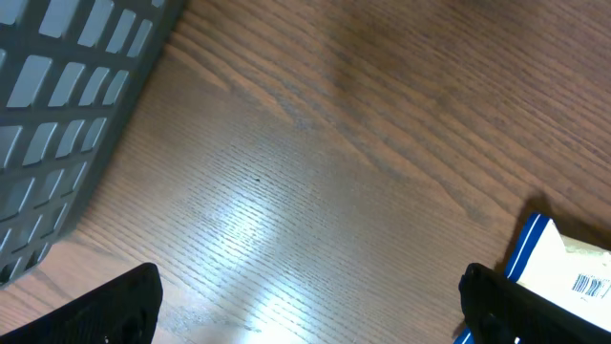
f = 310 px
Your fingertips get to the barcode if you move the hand 9.4 inches to the right, 5.0 inches down and 4.7 inches forward.
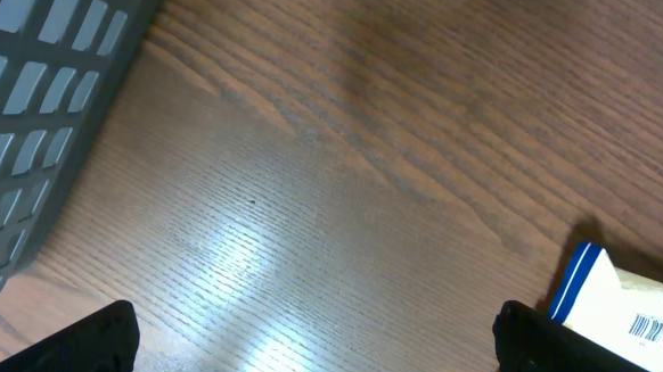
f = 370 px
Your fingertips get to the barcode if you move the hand 9.4 inches to the right, 5.0 inches down and 4.7 inches forward.
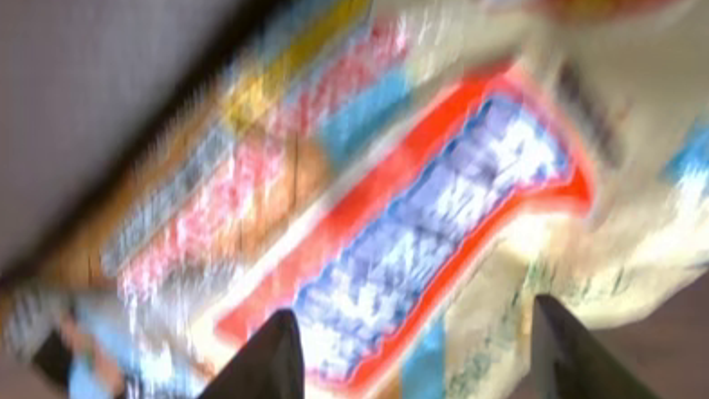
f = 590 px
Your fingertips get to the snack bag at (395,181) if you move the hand 0.0 inches to the left, 0.5 inches up and 1.2 inches forward.
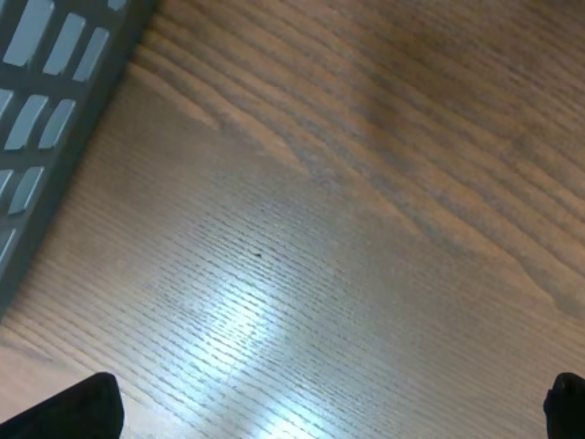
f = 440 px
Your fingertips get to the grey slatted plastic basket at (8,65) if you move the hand 4.4 inches to the left, 2.4 inches up and 3.7 inches forward.
